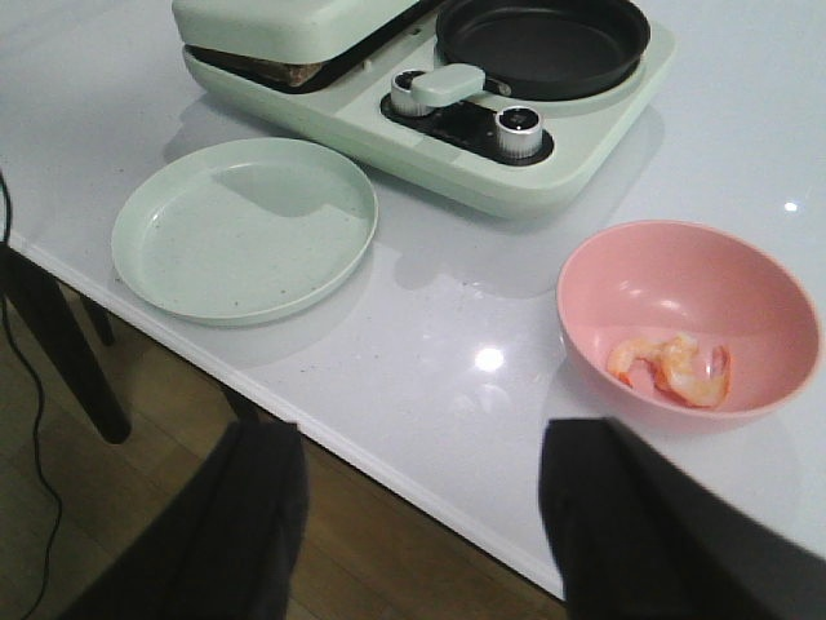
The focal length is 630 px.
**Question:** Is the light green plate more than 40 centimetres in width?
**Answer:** no

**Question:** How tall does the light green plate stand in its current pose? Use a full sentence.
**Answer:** The light green plate rises 2.1 centimetres from the tabletop.

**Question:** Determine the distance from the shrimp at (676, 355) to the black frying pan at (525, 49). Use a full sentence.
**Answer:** Taking depth into account, the shrimp at (676, 355) and the black frying pan at (525, 49) are 29.4 centimetres apart.

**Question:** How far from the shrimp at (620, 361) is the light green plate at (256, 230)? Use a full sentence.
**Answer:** The actual distance between the light green plate at (256, 230) and the shrimp at (620, 361) is close to 26.8 centimetres.

